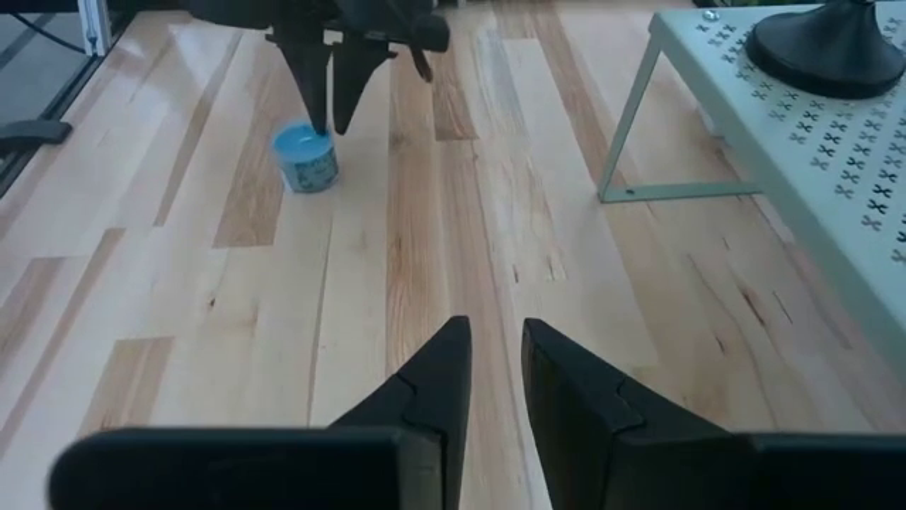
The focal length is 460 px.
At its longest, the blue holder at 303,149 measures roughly 6 cm.
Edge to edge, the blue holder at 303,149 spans 4 cm.
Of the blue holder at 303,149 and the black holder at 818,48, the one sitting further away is the blue holder.
